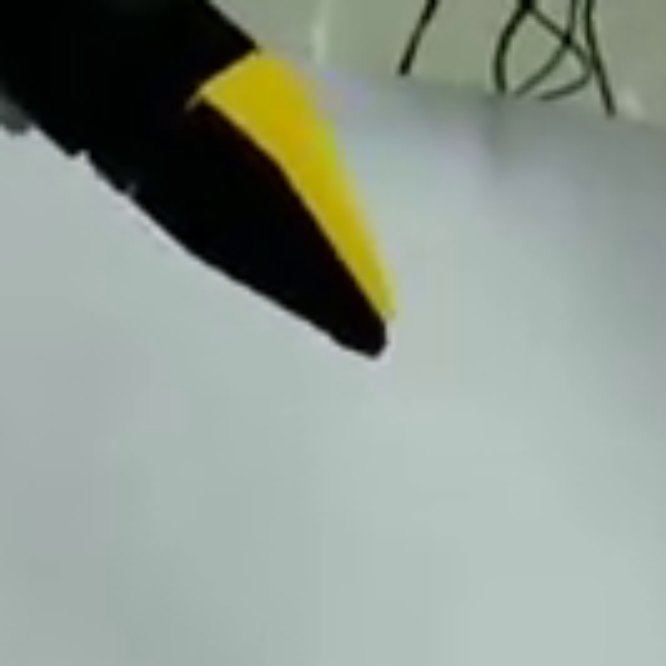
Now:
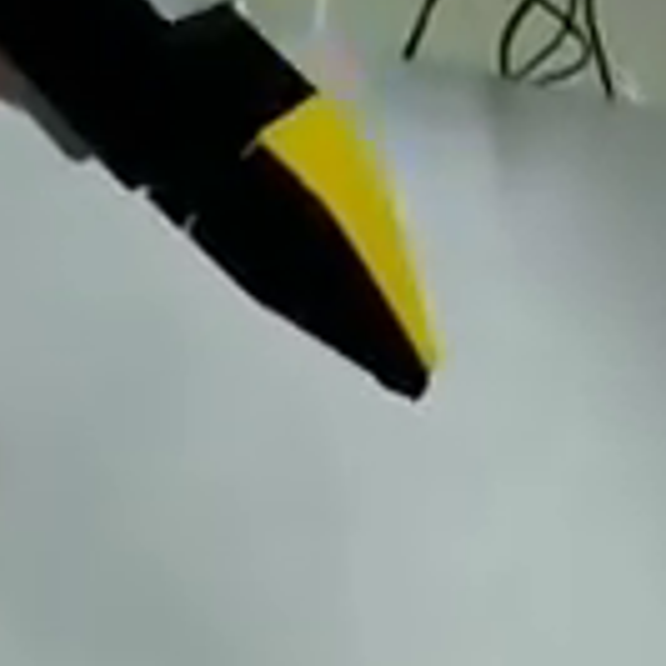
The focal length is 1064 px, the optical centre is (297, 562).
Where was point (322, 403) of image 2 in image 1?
[300, 400]
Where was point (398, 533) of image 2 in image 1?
[380, 541]
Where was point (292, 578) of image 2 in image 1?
[266, 587]
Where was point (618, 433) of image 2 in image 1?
[615, 439]
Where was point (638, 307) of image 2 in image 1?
[636, 312]
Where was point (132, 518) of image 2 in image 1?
[97, 523]
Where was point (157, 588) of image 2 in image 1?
[121, 596]
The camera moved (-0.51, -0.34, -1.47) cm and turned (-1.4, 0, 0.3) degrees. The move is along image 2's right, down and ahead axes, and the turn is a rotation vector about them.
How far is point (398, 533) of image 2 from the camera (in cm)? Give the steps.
Same point in image 1: (380, 541)
Lens distortion: small
Corrected for the turn = (380, 541) rotated by (1.4, 0, -0.3) degrees = (380, 515)
Disparity in x = 380 - 398 = -18 px
Pixels from centre = 380 - 297 = 83 px
Depth = (focal length × move right - pixels from centre × move ahead) / disparity = (1064 × (-0.51) - 83 × (-1.47)) / (-18) = (-542.64 - (-122.01)) / (-18) = -420.63 / (-18) = 23.4 cm
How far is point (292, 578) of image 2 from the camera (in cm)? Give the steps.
Same point in image 1: (266, 587)
Lens distortion: small
Corrected for the turn = (266, 587) rotated by (1.4, 0, -0.3) degrees = (266, 561)
Disparity in x = 266 - 292 = -26 px
Pixels from centre = 266 - 297 = -31 px
Depth = (focal length × move right - pixels from centre × move ahead) / disparity = (1064 × (-0.51) - (-31) × (-1.47)) / (-26) = (-542.64 - 45.57) / (-26) = -588.21 / (-26) = 22.6 cm
